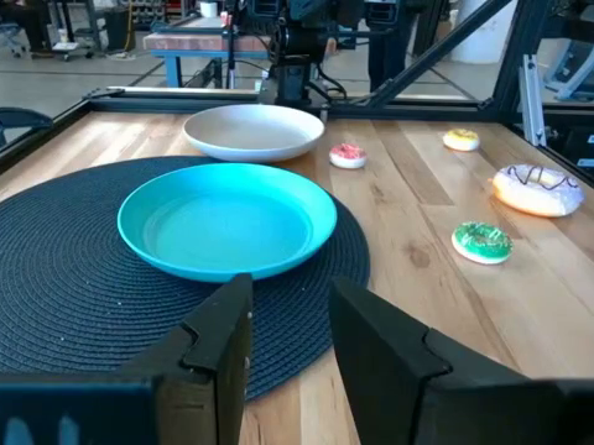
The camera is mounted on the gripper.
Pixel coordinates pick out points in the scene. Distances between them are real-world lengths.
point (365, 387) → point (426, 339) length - 0.020 metres.
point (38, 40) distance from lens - 4.219 metres.
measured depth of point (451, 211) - 0.452 metres.
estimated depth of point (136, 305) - 0.293 metres.
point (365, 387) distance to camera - 0.084 metres.
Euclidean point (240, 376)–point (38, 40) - 5.446 metres.
